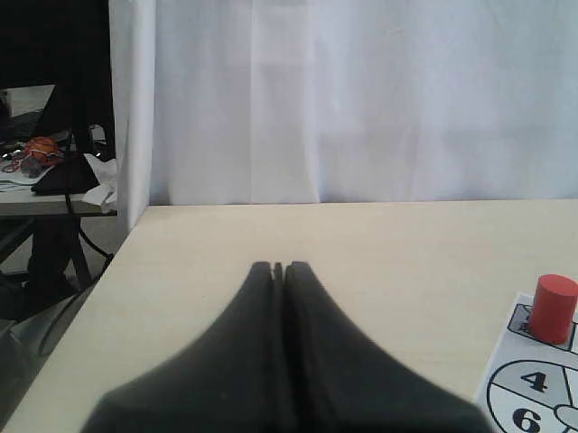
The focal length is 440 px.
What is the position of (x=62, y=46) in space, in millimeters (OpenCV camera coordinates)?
(-375, -251, 751)

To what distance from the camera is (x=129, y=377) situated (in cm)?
39.3

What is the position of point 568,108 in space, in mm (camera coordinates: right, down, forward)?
(399, -125, 638)

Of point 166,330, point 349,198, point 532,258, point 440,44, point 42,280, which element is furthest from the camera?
point 42,280

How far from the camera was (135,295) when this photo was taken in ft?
1.650

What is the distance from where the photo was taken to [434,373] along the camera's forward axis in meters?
0.374

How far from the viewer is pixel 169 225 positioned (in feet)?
2.158

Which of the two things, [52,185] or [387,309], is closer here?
[387,309]

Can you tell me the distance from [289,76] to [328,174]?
0.164 m

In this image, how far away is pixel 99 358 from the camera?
41.6cm

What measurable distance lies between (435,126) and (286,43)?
9.77 inches

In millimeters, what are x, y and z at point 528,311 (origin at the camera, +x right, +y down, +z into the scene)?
(237, 113, 441)

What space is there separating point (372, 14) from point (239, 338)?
0.600 metres

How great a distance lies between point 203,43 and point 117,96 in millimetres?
146

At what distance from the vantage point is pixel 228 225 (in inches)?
25.67

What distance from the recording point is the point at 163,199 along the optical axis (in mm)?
722

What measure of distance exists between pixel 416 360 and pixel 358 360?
0.355 meters

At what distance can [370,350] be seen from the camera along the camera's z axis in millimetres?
75

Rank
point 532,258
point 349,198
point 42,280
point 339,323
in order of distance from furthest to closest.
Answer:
point 42,280 → point 349,198 → point 532,258 → point 339,323

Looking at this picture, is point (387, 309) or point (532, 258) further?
point (532, 258)

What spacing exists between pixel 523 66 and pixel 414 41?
154 mm

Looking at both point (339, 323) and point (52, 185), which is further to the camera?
point (52, 185)

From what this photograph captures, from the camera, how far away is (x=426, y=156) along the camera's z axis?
676mm
